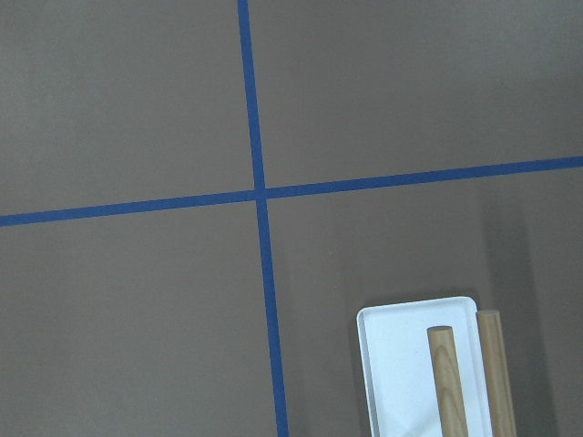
What is the depth value of the surface at 471,279 in centimetres?
38.5 cm
Is the surface at 127,19 less than 20 cm from the camera? Return a boolean.
False
What is the distance between the surface at 495,104 and the surface at 539,247, measured point to point in centimetres?
13.9 cm
26 cm: is the surface at 495,104 farther than that from the camera? Return a boolean.
True
Give the 3D distance separating the surface at 8,299 and the surface at 423,371. Use centimetres.
38.9 cm
What distance is there between the surface at 127,19 and the surface at 572,17 in centimetres?
43.1 cm
At what distance from the camera does the surface at 423,371 appear in centimetres?
37.7 cm
